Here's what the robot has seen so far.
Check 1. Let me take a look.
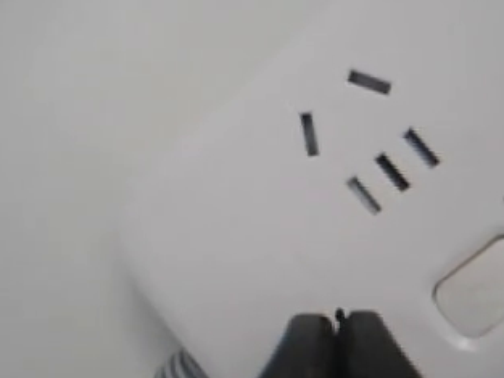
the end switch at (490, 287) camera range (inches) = 4.9
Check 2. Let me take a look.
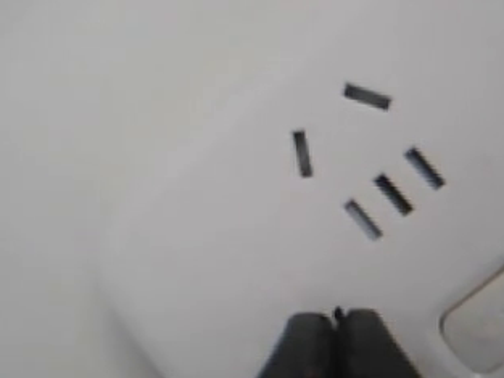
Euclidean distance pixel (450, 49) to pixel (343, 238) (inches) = 1.2
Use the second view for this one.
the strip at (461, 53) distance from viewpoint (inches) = 4.3
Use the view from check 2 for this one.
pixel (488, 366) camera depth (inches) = 4.5
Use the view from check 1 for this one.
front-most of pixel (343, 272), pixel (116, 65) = pixel (343, 272)
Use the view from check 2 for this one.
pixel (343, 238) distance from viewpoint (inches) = 4.6
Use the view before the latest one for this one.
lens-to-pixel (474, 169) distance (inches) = 4.8
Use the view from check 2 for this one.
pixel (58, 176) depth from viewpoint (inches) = 6.2
